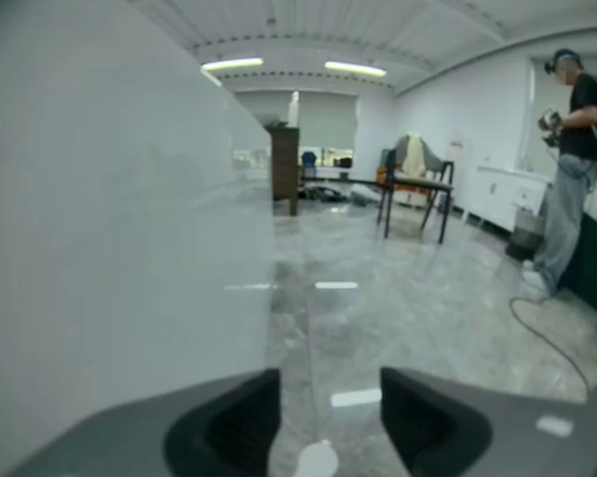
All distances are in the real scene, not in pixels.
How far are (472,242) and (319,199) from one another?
179.3 cm

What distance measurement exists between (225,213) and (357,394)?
1.507ft

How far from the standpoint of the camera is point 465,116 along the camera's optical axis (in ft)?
7.774

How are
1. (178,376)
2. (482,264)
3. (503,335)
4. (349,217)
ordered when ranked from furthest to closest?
(349,217) → (482,264) → (503,335) → (178,376)

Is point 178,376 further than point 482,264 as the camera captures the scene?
No

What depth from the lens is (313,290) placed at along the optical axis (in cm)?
74.3

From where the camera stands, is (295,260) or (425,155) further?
(425,155)

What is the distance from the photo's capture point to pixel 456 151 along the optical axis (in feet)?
8.127

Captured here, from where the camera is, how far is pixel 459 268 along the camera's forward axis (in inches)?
35.34

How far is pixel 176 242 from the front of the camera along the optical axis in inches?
5.76

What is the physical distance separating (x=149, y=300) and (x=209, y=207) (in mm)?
129

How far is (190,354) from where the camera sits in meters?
0.141

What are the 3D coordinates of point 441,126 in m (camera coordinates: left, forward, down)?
(-2.603, 3.003, -2.300)

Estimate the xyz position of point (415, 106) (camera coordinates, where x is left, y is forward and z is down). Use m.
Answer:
(-2.572, 3.793, -3.236)

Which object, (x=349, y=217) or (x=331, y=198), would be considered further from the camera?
(x=331, y=198)

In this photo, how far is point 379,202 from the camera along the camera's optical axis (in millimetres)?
2332

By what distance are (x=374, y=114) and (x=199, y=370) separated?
609.7cm

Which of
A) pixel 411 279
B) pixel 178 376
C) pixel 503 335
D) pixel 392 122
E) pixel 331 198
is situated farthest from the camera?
pixel 392 122

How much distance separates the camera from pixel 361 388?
35.9cm

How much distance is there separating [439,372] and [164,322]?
1.978 feet

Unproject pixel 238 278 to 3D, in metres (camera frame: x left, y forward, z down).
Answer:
(0.100, 0.317, 0.064)

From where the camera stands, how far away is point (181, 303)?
0.144m

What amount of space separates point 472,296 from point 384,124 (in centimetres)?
552.1
